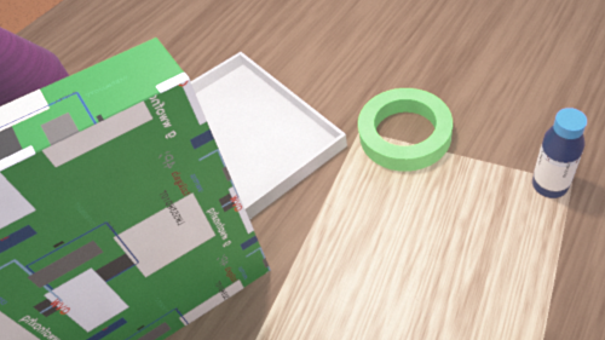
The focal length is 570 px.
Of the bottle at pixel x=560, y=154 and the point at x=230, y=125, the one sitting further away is the point at x=230, y=125.
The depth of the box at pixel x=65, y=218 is 417 mm.
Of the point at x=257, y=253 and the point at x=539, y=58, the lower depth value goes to the point at x=257, y=253.
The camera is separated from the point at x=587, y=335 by 511 mm.
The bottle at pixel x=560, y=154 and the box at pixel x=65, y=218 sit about 443 mm from each other.
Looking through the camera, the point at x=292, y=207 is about 655 mm away.
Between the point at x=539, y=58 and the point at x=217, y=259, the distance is 503 mm.
